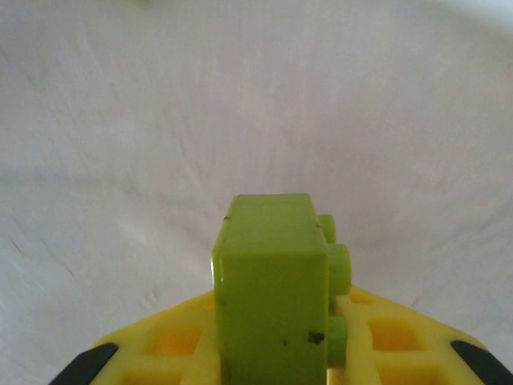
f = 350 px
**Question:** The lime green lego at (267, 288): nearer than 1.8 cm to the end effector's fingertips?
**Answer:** no

